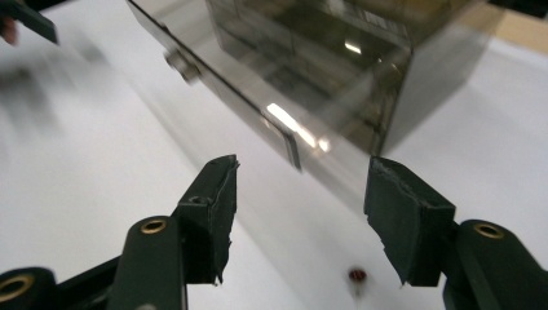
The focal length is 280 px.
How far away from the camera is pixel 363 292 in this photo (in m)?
0.176

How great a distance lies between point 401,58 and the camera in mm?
150

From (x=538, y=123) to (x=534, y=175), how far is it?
0.054 metres

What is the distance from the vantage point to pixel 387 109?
0.182 metres

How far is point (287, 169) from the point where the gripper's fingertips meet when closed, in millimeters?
121

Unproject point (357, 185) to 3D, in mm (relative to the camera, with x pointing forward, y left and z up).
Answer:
(218, -65, -24)

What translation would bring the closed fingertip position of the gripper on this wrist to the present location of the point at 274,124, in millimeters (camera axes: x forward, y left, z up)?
(24, 8, 21)

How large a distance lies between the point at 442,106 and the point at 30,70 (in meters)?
0.499

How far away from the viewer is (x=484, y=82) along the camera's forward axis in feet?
0.857

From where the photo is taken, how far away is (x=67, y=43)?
1.319ft

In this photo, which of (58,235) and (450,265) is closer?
(450,265)

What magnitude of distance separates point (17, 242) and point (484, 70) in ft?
1.454

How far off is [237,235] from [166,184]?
8.2 centimetres

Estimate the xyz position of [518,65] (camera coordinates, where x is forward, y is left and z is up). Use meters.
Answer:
(0.267, -0.235, 0.086)

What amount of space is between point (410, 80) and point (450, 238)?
4.77 inches

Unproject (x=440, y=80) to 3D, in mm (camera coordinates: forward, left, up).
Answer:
(206, -123, 55)

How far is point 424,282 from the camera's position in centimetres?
7.5

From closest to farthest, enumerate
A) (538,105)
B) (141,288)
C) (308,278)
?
1. (141,288)
2. (308,278)
3. (538,105)

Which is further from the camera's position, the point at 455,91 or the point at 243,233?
the point at 455,91

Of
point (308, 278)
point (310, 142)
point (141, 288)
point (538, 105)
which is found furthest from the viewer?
point (538, 105)

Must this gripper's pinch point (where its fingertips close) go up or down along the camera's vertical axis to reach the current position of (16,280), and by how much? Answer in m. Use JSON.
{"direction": "down", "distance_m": 0.017}

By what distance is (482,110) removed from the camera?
0.798 feet

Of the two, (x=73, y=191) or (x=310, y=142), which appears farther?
(x=73, y=191)

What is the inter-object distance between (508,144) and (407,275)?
0.702ft

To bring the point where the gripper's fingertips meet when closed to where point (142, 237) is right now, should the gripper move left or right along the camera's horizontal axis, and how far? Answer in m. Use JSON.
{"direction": "left", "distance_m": 0.038}

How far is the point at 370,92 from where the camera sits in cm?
16.0

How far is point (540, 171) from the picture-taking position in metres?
0.206
